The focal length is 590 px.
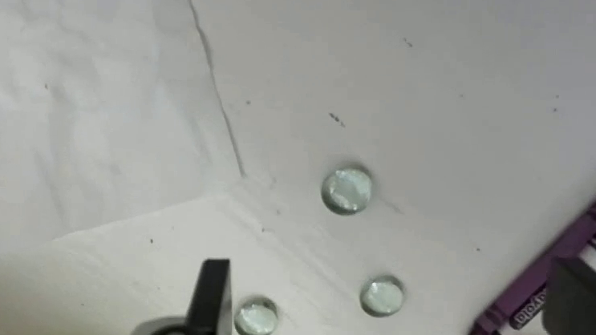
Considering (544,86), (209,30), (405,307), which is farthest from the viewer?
(405,307)

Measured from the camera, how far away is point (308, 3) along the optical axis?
0.21m

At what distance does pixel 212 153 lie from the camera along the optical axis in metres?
0.23

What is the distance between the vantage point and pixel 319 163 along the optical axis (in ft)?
0.76

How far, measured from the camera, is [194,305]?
128 mm

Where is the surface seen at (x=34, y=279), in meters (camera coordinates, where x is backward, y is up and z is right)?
(-0.232, -0.045, -0.106)

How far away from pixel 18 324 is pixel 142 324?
0.168 ft

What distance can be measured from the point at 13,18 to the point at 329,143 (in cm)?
12.0

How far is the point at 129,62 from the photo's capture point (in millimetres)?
210

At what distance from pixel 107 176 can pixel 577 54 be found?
0.610 ft

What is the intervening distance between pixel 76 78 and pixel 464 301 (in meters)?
0.18

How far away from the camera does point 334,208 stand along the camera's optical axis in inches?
9.39

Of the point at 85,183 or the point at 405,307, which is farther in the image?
the point at 405,307

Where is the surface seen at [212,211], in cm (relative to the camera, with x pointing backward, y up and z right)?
(-23.3, -1.8, -3.4)

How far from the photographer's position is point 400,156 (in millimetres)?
236

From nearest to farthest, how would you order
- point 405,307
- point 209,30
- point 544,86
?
point 209,30, point 544,86, point 405,307

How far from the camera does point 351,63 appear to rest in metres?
0.22

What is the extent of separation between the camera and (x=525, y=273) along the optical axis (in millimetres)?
258

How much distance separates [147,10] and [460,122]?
0.12 meters

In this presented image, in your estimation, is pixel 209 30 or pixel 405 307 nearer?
pixel 209 30

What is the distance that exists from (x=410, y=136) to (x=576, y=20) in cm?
7.4

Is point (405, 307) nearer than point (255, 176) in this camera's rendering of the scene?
No

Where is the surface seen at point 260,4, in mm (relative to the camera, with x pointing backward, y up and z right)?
(-211, 57, -13)
